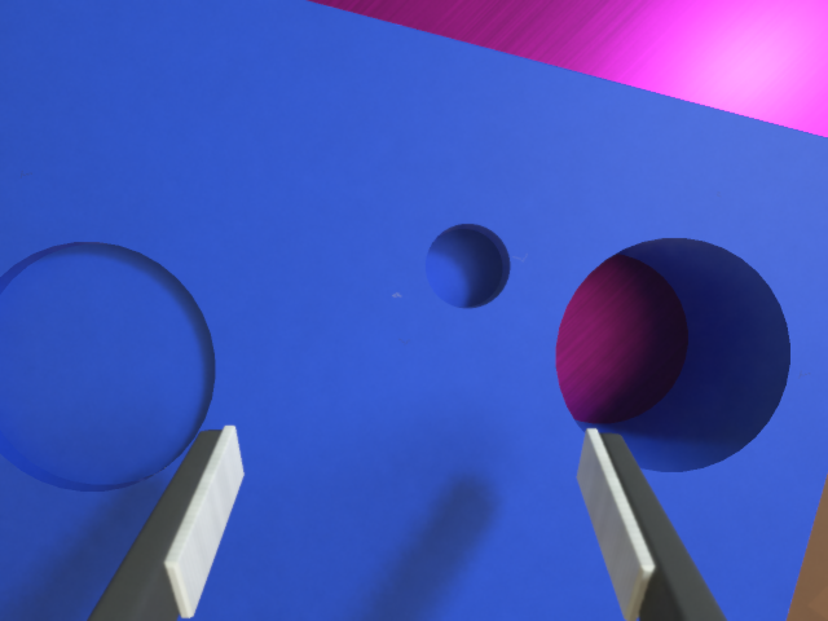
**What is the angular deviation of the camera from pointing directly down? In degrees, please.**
~2°

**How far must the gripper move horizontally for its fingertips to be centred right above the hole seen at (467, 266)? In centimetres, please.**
~3.6 centimeters

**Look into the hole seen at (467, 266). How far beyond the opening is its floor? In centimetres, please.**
~1.0 centimeters

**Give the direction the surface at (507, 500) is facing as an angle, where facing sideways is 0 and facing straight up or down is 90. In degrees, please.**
~90°

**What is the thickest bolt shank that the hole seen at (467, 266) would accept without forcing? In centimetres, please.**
~1.8 centimeters

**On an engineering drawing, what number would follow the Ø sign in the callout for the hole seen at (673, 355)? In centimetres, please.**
~5.0 centimeters

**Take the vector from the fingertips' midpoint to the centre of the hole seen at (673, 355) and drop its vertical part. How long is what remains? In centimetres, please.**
~5.8 centimeters

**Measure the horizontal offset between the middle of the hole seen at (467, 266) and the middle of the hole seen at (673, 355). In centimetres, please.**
~4.8 centimeters

